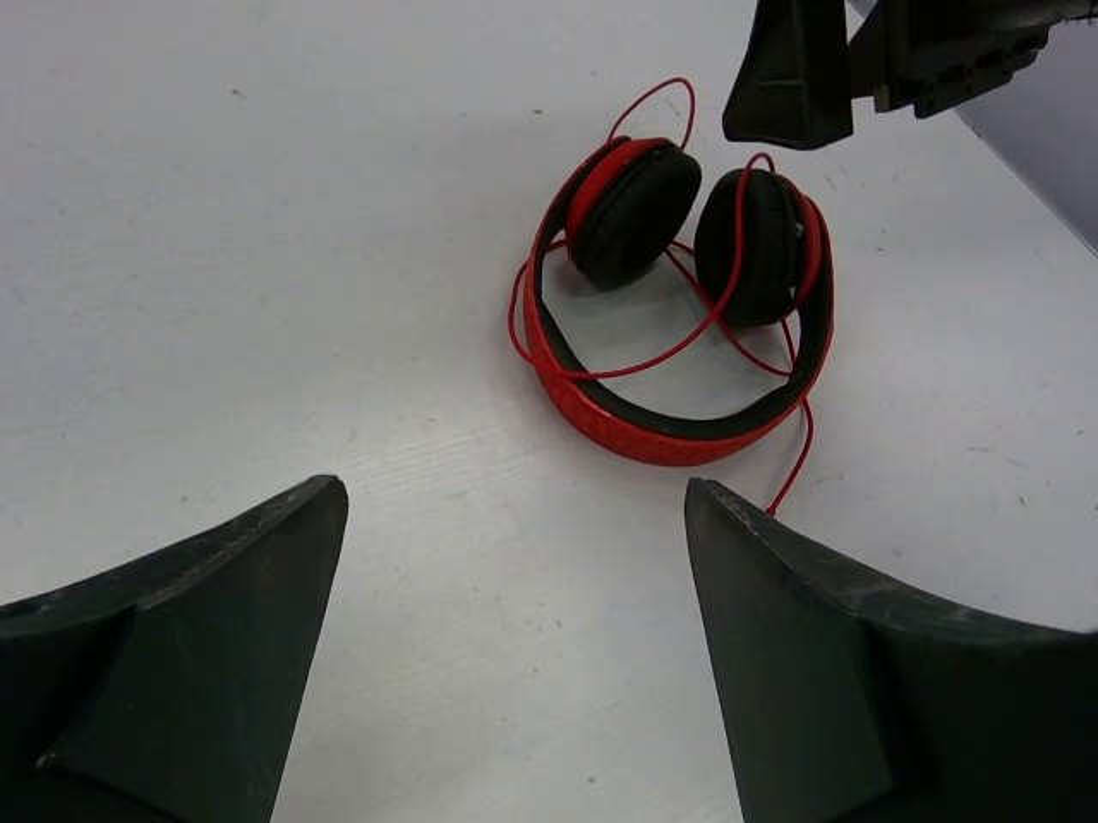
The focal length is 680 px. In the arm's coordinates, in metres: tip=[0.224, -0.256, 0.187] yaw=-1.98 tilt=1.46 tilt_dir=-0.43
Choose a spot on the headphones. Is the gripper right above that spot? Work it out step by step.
Headphones: pixel (652, 436)
Going straight down, the gripper lands at: (440, 667)
Offset right in the image ≈ 0.090 m
Offset up in the image ≈ 0.104 m
Image right, in the arm's axes = (cos(yaw), sin(yaw)) = (cos(-1.98), sin(-1.98)) = (-0.398, -0.917)
Image up, in the arm's axes = (-sin(yaw), cos(yaw)) = (0.917, -0.398)
Move = offset right × image right + offset up × image up = 0.090 × (-0.398, -0.917) + 0.104 × (0.917, -0.398) = (0.060, -0.124) m
Goal = tip + move = (0.224, -0.256) + (0.060, -0.124) = (0.284, -0.380) m
Length of the move = √(0.060² + (-0.124)²) = 0.138 m
Lined up (within 0.02 m)? 0.138 ≥ 0.02, so no
